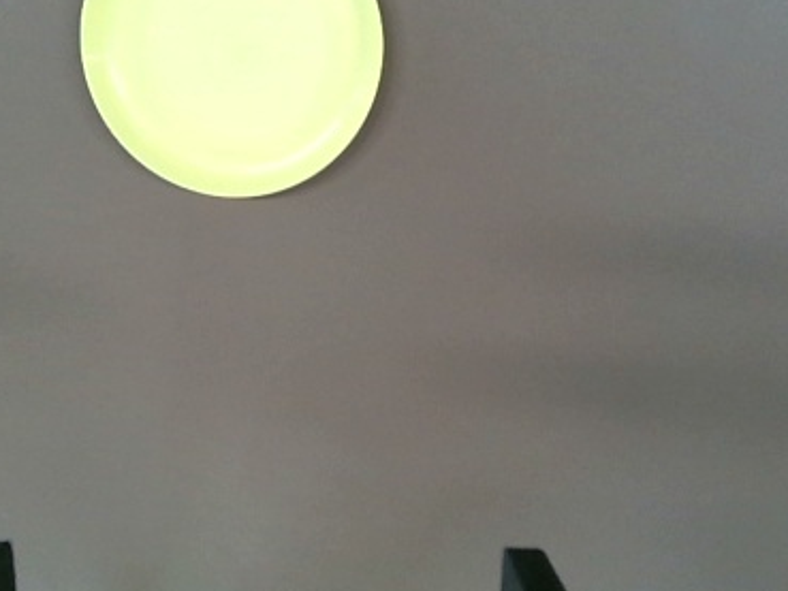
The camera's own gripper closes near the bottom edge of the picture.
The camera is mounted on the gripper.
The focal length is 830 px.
- Teleop question: on the wrist feed, do I drive up or down to aim at the yellow plate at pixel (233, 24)? Return JSON.
- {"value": "up"}
- Do you need to move left to be aligned with the yellow plate? Return JSON.
- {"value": true}
- Would a 0.8 metres advance of the TCP along its approach vector fall short of the yellow plate? Return JSON.
- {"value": false}
